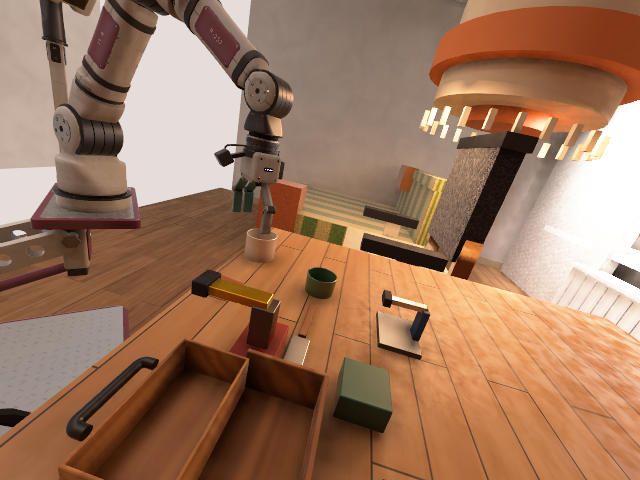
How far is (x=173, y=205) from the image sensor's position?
10.296ft

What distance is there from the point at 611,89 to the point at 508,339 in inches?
42.92

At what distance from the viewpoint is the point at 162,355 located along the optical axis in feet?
1.367

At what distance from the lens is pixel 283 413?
365mm

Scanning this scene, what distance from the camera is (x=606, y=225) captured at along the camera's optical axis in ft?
7.372

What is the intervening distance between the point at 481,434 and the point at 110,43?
3.275ft

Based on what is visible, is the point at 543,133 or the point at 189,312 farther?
the point at 543,133

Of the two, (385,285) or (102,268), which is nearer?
(385,285)

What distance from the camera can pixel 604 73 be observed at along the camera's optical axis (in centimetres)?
96.9

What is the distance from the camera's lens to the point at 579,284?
217.0 centimetres

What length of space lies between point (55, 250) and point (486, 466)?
1008 mm

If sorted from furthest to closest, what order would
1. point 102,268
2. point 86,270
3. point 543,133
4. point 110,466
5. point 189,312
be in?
point 102,268 → point 543,133 → point 86,270 → point 189,312 → point 110,466

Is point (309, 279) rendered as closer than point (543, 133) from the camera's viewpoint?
Yes

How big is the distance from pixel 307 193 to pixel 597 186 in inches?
110.82

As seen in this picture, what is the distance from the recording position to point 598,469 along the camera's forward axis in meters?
0.400

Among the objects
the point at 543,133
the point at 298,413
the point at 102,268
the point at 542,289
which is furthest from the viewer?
the point at 542,289

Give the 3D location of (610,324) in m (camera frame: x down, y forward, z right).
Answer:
(0.295, 0.915, 1.015)

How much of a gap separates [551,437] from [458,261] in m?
0.858

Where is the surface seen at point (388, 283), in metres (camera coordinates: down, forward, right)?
(0.138, 0.831, 0.217)

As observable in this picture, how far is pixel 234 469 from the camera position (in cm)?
29.4

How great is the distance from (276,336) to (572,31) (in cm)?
135.0

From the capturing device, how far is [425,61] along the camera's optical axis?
10.083ft

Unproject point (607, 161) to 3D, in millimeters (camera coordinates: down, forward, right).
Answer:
(-719, 2399, 2634)
